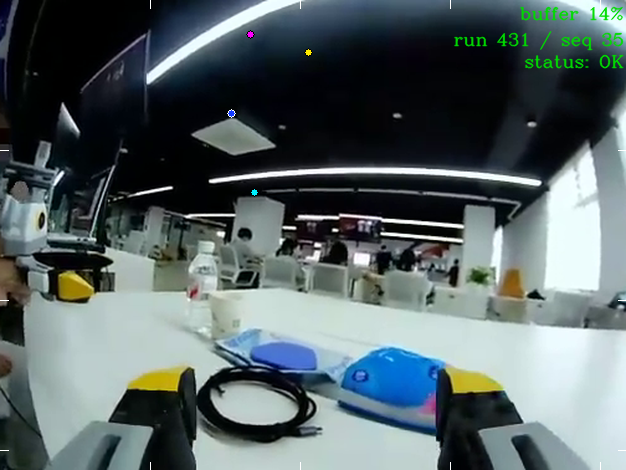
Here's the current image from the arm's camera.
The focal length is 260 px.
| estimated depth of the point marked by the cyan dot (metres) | 5.36 |
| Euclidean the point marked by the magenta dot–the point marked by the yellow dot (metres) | 0.63 |
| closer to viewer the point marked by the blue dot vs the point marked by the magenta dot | point marked by the magenta dot |
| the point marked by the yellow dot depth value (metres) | 2.25 |
